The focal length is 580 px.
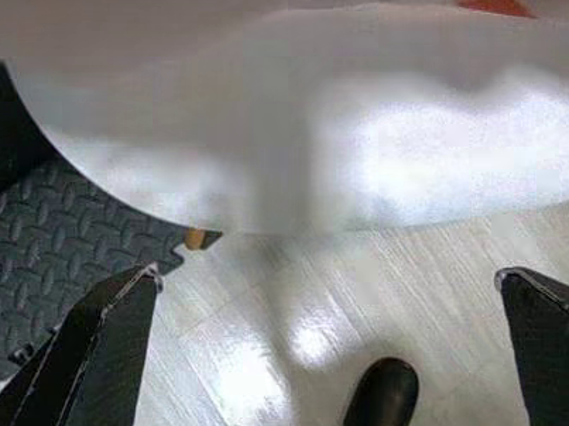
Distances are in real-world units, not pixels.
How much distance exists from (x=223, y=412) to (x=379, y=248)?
248 mm

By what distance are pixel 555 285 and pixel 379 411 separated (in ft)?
1.691

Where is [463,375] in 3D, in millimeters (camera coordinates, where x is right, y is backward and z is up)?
(195, -620, -177)

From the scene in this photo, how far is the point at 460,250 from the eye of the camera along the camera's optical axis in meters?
0.649

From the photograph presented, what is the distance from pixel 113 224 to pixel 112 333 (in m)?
0.542

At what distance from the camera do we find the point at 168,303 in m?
0.627

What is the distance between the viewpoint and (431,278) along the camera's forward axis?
2.119ft

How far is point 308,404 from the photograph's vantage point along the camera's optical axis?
24.51 inches

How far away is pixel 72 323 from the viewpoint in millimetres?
80

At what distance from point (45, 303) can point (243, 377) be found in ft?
0.717

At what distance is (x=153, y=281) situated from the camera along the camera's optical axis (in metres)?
0.110

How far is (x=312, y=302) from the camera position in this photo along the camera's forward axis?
2.101 ft

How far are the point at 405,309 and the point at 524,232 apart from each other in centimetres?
16.3

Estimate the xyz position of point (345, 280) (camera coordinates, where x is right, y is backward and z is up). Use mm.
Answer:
(68, -646, -75)

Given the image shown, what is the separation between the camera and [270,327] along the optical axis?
0.636 m

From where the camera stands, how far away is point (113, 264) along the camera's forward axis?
1.967 feet

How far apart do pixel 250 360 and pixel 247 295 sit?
7.1 centimetres

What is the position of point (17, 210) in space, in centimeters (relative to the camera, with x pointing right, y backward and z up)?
(-26.3, -56.9, 0.2)
